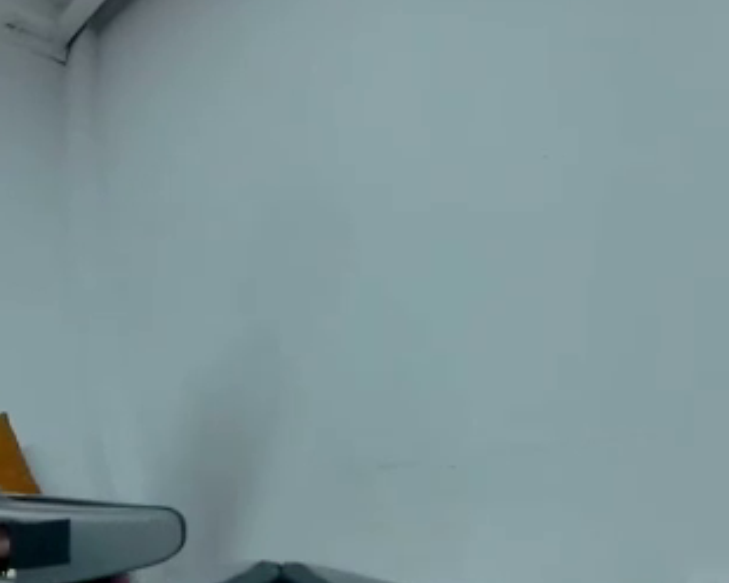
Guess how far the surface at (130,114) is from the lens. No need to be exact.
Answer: 42 in
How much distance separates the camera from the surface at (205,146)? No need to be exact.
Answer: 36 in
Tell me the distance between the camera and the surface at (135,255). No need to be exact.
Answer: 37 in
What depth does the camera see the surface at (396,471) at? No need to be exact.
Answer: 24 in
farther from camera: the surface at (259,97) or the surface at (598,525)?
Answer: the surface at (259,97)
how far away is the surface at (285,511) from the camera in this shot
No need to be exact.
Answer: 26 in
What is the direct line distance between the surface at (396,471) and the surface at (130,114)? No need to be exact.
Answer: 55 in
